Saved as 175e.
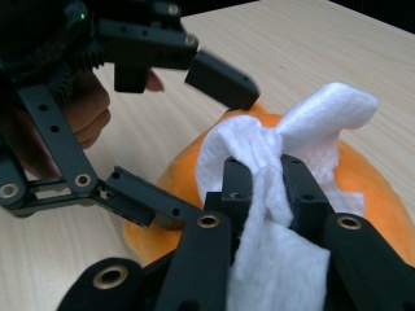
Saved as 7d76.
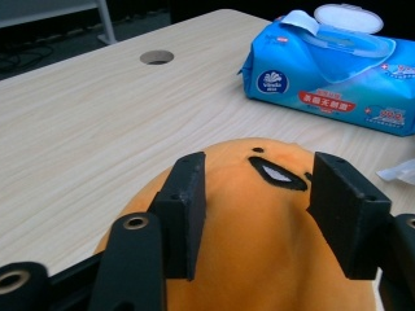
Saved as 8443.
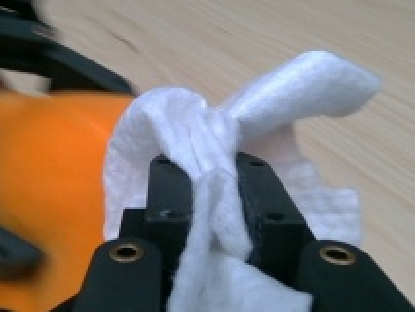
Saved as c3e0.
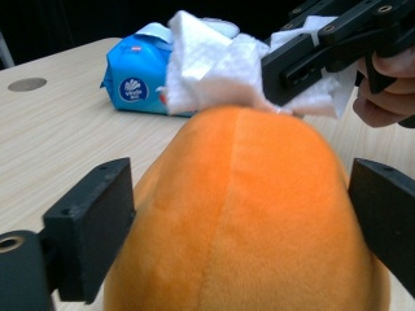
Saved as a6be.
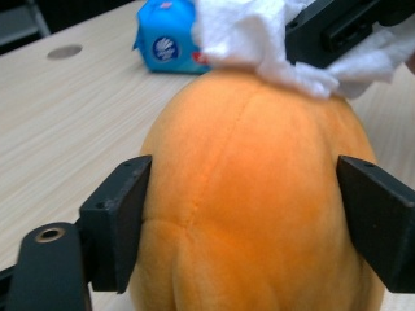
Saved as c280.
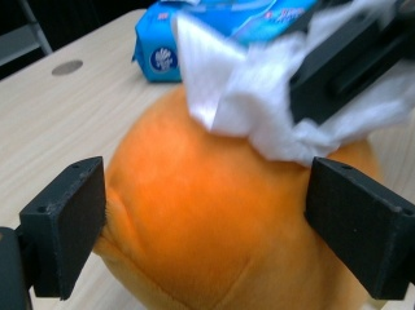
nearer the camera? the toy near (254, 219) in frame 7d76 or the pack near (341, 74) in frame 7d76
Pretty sure it's the toy.
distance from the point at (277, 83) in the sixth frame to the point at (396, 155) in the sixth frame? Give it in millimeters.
Roughly 181 mm.
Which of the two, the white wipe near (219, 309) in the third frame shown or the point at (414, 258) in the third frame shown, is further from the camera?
The point at (414, 258) in the third frame shown.
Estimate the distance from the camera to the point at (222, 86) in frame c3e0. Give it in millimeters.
Depth: 120 mm.
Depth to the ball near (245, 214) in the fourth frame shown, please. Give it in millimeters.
It's roughly 76 mm from the lens.
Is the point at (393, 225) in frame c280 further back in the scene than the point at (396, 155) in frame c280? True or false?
False.
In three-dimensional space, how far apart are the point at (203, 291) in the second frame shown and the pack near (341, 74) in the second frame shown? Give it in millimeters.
About 258 mm.
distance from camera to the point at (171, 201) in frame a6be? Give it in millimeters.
Around 77 mm.
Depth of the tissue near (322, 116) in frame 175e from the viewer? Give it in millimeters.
Roughly 116 mm.
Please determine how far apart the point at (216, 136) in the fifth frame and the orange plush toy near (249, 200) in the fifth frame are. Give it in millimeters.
It's about 23 mm.
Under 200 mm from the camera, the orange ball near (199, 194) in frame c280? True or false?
True.
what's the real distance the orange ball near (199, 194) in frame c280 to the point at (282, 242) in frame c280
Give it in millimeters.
Just about 28 mm.
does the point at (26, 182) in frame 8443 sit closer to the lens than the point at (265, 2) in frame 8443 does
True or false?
True.
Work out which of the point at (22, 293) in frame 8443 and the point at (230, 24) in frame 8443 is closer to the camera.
That's the point at (22, 293) in frame 8443.
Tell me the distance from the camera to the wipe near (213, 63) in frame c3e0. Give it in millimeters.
124 mm or so.
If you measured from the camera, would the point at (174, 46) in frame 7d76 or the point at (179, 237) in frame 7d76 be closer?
The closer one is the point at (179, 237) in frame 7d76.
